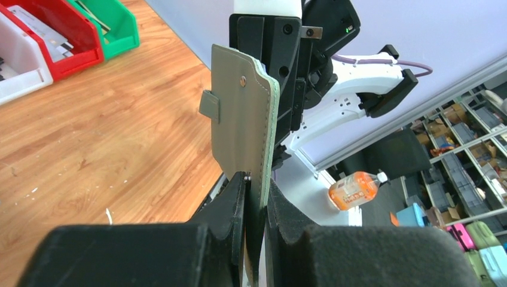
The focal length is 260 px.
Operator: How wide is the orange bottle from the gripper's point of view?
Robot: 10.2 cm
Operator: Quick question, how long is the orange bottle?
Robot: 20.5 cm
